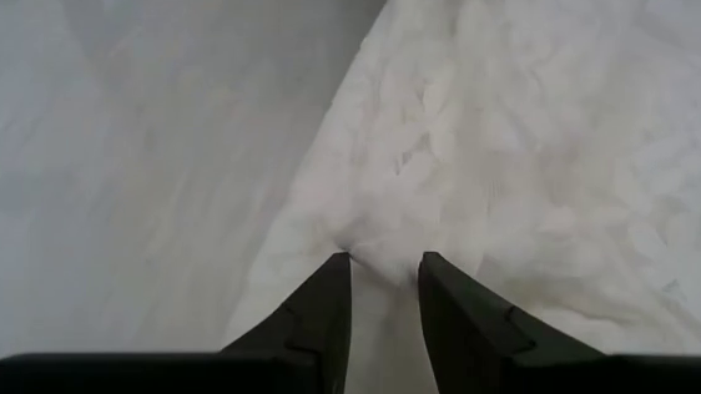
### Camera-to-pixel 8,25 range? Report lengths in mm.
176

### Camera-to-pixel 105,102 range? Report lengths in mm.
160

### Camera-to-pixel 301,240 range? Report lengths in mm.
132

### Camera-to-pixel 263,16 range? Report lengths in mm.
205

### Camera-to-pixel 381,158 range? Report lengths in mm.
147

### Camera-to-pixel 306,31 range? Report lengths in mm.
203

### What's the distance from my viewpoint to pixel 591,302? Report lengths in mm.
135

